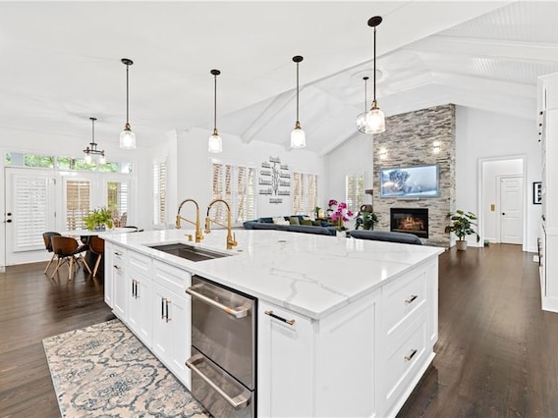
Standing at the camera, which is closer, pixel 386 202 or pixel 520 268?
pixel 520 268

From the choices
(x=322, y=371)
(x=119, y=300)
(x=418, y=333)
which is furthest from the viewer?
(x=119, y=300)

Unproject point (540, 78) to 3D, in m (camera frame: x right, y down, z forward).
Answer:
(2.92, -1.46, 3.35)

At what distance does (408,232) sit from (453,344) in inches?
241

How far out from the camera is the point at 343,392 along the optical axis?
1281 mm

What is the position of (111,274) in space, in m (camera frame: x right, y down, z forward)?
(-1.82, 0.71, 3.10)

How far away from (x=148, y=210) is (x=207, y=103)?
3.93 meters

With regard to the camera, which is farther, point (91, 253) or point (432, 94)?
point (432, 94)

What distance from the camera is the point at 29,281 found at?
4540mm

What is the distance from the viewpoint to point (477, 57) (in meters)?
4.41

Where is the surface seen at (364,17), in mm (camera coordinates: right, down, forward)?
(753, -1694, 2593)

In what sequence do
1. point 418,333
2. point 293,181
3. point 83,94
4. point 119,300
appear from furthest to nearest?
point 293,181 → point 83,94 → point 119,300 → point 418,333

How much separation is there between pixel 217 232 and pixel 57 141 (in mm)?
5004

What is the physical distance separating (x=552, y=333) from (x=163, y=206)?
6.91m

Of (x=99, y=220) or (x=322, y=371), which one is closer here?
(x=322, y=371)

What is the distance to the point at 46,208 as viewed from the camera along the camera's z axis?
5.97m

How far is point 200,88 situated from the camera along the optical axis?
13.6 feet

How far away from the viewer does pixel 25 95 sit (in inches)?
163

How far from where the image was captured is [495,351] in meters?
2.53

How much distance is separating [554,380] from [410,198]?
22.0 feet

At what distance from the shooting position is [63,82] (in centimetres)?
376

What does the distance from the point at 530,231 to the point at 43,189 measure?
11.0 meters

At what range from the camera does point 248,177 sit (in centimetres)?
799
